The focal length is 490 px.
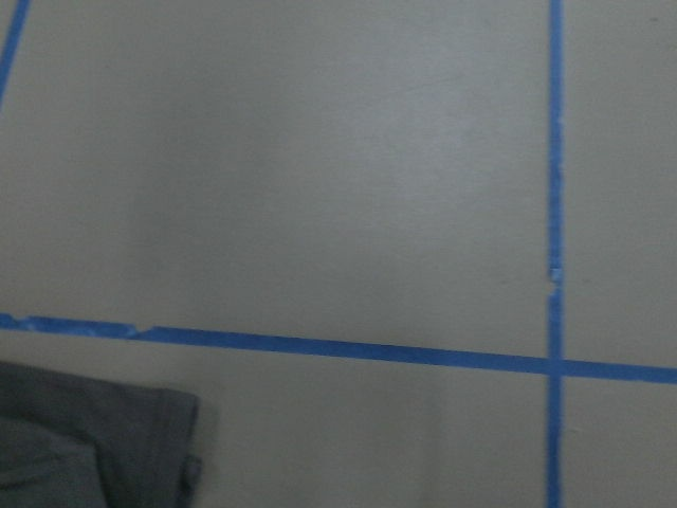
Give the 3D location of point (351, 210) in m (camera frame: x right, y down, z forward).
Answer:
(0.008, -0.029, 0.333)

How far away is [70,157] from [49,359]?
0.449 feet

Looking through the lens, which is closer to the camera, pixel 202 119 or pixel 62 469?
pixel 62 469

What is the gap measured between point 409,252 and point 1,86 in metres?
0.315

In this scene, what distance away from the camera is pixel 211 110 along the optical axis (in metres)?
0.349

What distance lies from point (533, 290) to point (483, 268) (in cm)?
3.5

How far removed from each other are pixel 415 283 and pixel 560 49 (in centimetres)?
21.2

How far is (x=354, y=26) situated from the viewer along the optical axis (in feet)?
1.206

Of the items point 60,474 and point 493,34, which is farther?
point 493,34

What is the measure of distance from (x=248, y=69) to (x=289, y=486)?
28.3 cm

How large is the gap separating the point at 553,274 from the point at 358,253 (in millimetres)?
130

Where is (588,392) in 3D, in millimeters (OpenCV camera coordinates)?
(156, 88, 306)

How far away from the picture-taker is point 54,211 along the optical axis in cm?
32.9

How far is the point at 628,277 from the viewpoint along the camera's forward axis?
12.78 inches

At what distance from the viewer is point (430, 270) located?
0.324 metres

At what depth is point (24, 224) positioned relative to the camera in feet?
1.068

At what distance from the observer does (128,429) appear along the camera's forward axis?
0.969ft

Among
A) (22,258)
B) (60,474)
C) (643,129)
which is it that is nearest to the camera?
(60,474)

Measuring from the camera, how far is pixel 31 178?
33.4 centimetres

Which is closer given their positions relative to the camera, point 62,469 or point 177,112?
point 62,469

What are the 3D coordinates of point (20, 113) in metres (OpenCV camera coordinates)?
(-0.226, -0.098, 0.345)

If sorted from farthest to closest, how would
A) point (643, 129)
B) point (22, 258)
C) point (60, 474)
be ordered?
point (643, 129)
point (22, 258)
point (60, 474)

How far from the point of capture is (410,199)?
1.101 feet
